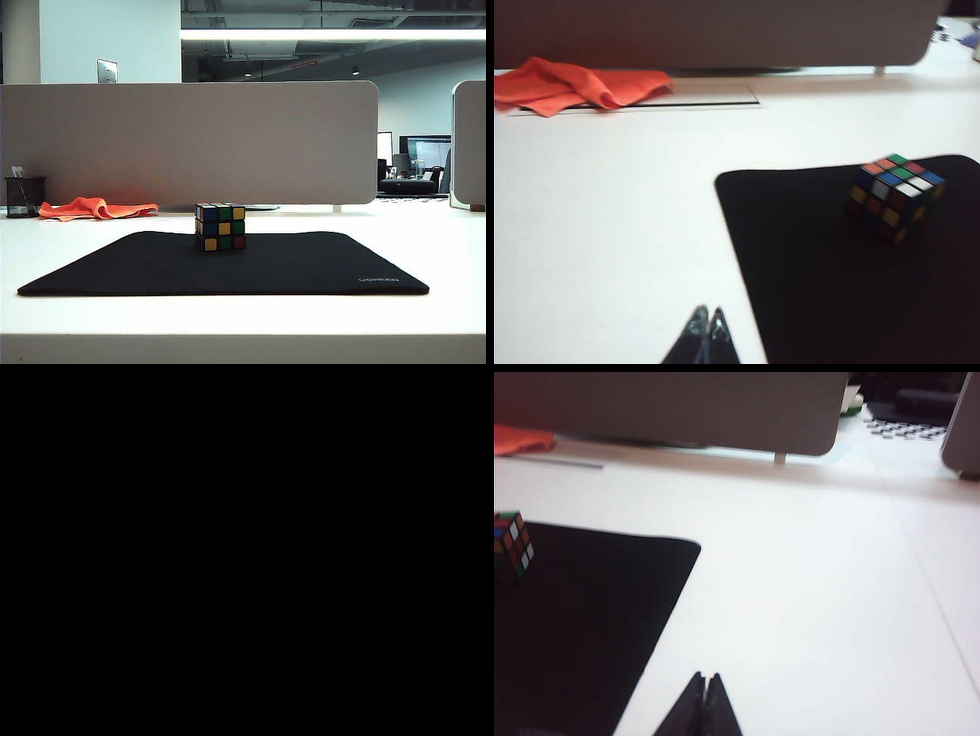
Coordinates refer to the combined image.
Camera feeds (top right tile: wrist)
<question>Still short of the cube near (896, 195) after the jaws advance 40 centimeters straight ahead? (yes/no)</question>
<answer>No.</answer>
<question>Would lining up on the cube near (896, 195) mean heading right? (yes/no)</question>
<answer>Yes.</answer>
